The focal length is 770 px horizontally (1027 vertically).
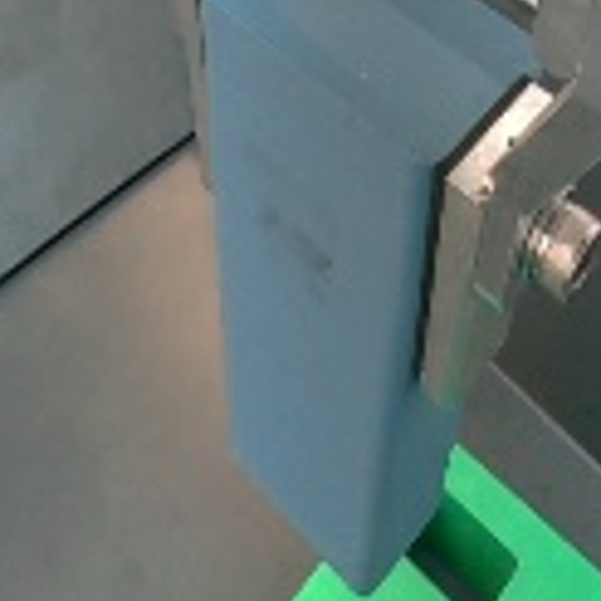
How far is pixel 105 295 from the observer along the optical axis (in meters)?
0.515

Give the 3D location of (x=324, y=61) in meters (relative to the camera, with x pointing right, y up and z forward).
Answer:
(0.004, 0.028, 0.124)

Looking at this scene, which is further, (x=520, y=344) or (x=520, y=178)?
(x=520, y=344)

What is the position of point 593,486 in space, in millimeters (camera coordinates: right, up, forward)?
(166, -79, 425)

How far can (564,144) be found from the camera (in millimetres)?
110

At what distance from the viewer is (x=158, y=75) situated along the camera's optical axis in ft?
1.912

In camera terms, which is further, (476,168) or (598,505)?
(598,505)

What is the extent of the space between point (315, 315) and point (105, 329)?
1.232 ft

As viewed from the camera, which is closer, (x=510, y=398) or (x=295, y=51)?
(x=295, y=51)

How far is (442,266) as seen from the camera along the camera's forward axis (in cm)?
12.2

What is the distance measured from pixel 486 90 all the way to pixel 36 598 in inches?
14.17

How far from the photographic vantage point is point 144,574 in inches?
16.03

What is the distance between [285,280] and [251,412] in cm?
4.2

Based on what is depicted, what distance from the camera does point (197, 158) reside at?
23.01 inches

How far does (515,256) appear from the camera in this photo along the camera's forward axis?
0.116 metres

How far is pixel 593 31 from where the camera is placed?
0.101m

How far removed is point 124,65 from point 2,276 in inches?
5.69
